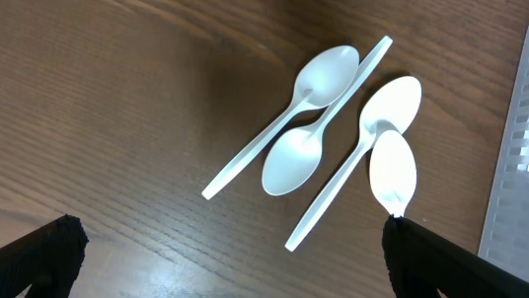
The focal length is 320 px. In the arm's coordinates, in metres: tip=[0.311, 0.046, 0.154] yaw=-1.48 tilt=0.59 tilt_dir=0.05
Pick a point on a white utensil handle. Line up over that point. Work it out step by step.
White utensil handle: pixel (325, 197)
Where the gripper would land: (223, 190)
Offset right in the picture ≈ 0.082 m
Offset up in the picture ≈ -0.004 m
Picture right, in the arm's axes = (cos(yaw), sin(yaw)) = (cos(-1.48), sin(-1.48)) = (0.091, -0.996)
Picture up, in the arm's axes = (-sin(yaw), cos(yaw)) = (0.996, 0.091)
Move = offset right × picture right + offset up × picture up = 0.082 × (0.091, -0.996) + (-0.004) × (0.996, 0.091) = (0.003, -0.082) m
New position = tip + move = (0.311, 0.046) + (0.003, -0.082) = (0.314, -0.036) m
Distance to move = √(0.003² + (-0.082)²) = 0.082 m
Lined up before the move (within 0.02 m)? 0.082 ≥ 0.02, so no
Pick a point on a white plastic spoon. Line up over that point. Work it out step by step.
White plastic spoon: pixel (393, 168)
Where the gripper would land: (223, 190)
Offset right in the picture ≈ 0.133 m
Offset up in the picture ≈ 0.019 m
Picture right, in the arm's axes = (cos(yaw), sin(yaw)) = (cos(-1.48), sin(-1.48)) = (0.091, -0.996)
Picture up, in the arm's axes = (-sin(yaw), cos(yaw)) = (0.996, 0.091)
Move = offset right × picture right + offset up × picture up = 0.133 × (0.091, -0.996) + 0.019 × (0.996, 0.091) = (0.031, -0.131) m
New position = tip + move = (0.311, 0.046) + (0.031, -0.131) = (0.342, -0.085) m
Distance to move = √(0.031² + (-0.131)²) = 0.135 m
Lined up before the move (within 0.02 m)? 0.135 ≥ 0.02, so no
